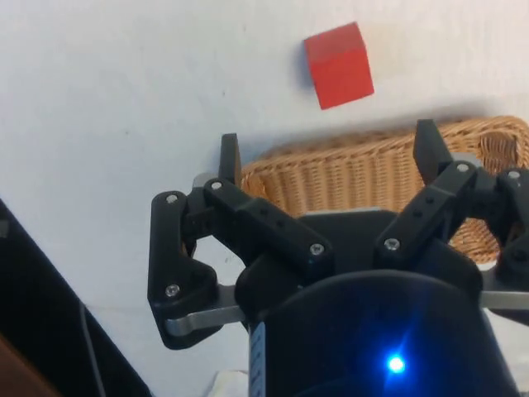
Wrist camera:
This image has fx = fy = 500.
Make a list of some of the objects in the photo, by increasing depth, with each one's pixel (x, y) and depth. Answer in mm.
- red cube: [338, 64], 429 mm
- brown wicker basket: [378, 169], 553 mm

